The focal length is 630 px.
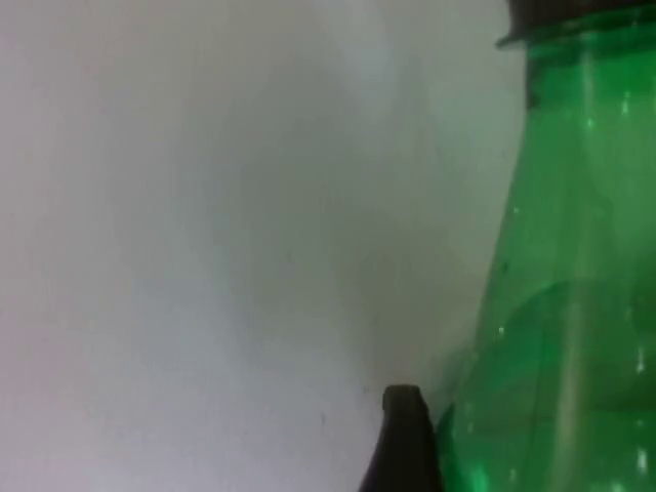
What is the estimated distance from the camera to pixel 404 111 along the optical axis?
0.372 ft

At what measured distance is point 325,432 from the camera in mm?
126

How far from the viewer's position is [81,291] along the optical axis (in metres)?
0.118

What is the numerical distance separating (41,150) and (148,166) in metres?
0.019

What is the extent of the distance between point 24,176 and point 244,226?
0.130ft

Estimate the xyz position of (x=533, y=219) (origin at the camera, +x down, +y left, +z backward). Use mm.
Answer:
(-7, -38, -118)

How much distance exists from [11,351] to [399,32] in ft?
0.304

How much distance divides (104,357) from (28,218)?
1.15 inches

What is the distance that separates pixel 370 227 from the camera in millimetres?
118

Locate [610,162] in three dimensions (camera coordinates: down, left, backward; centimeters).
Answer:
(-1.7, -5.1, -11.6)

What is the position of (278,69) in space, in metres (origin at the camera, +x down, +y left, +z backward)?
(-0.033, 0.009, -0.111)

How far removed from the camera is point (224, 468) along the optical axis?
0.417ft

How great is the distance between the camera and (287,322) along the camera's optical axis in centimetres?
12.1

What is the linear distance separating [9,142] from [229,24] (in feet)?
0.144

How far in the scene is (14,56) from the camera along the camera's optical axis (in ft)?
0.357

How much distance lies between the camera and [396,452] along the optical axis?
0.090 meters

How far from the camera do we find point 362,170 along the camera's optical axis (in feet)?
0.378

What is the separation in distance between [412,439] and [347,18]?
0.071 m
